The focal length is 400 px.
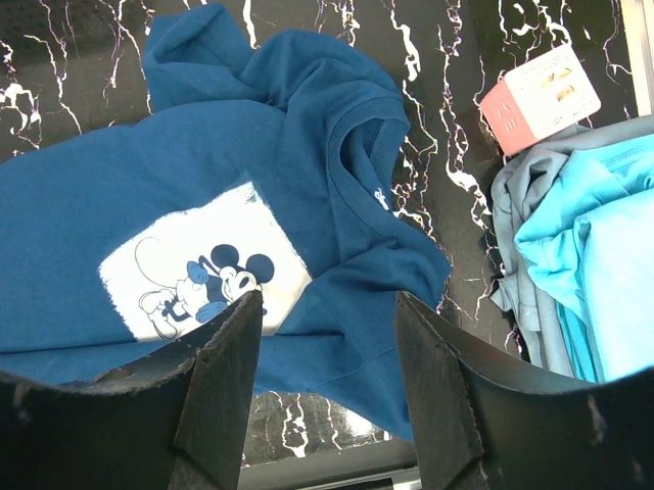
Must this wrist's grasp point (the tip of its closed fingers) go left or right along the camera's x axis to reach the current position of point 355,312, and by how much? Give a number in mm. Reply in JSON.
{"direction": "right", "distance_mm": 22}

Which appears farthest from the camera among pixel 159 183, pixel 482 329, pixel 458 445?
pixel 482 329

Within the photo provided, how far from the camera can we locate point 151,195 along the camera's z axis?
35.7cm

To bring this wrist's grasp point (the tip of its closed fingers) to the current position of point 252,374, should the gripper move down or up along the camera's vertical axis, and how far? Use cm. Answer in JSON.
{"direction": "down", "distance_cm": 2.2}

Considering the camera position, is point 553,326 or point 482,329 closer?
point 553,326

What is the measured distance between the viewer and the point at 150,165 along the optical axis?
1.150 ft

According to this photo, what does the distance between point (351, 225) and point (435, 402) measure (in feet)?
0.869

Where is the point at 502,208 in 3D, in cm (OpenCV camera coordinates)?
(15.6, -3.7, 36.4)

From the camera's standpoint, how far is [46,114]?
1.198 feet

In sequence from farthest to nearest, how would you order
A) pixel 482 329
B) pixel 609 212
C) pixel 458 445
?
pixel 482 329, pixel 609 212, pixel 458 445

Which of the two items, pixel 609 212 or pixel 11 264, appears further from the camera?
pixel 11 264

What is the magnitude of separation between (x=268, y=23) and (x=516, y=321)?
0.359m

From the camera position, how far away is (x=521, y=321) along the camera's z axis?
361 millimetres

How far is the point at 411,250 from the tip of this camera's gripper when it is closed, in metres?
0.209

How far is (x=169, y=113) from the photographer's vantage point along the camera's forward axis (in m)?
0.335

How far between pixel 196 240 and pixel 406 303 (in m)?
0.282

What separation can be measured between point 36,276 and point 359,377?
309 mm

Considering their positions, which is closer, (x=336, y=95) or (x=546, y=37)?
(x=336, y=95)

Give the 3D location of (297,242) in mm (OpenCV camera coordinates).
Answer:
(-31, -6, 369)

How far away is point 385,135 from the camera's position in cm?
35.7

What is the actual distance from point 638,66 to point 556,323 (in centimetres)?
25.7

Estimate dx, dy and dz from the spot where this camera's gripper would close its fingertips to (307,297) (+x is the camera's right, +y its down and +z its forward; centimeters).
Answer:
(-2.0, 2.4, 21.0)

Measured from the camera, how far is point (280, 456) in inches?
14.99

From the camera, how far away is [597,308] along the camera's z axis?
12.21 inches

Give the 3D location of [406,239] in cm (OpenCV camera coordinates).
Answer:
(6.6, -0.9, 35.2)

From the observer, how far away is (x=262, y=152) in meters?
0.353

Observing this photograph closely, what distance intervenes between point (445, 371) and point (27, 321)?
0.419 metres
